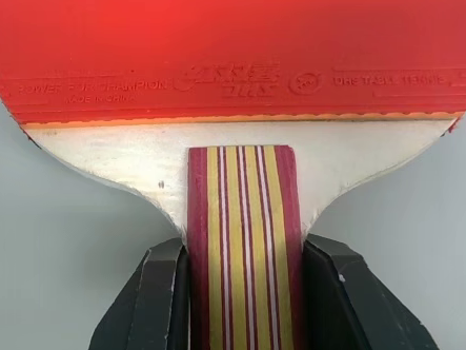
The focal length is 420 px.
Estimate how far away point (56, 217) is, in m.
0.117
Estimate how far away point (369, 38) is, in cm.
10.4
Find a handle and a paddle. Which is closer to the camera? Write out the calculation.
Handle: at (242, 268), depth ≈ 8.2 cm
Paddle: at (238, 31), depth ≈ 10.5 cm
Compare the depths: 8.2 < 10.5
Closer: handle
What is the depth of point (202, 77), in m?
0.104
